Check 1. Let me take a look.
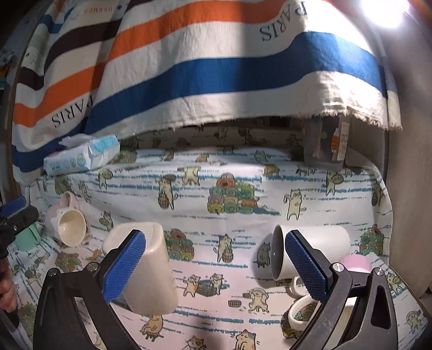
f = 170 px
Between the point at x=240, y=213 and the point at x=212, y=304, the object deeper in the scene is the point at x=240, y=213.
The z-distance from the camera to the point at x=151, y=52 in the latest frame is 0.243 m.
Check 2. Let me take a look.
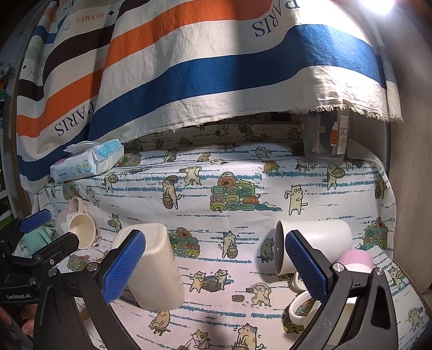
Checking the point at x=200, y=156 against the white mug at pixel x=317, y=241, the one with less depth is the white mug at pixel x=317, y=241.
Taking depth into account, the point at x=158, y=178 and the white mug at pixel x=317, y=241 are 0.252 m apart.
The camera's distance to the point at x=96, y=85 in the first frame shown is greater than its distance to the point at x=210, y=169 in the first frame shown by 0.048 m.
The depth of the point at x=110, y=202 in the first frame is 0.265 m.
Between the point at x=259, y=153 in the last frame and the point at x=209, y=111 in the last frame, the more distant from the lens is the point at x=259, y=153 in the last frame.
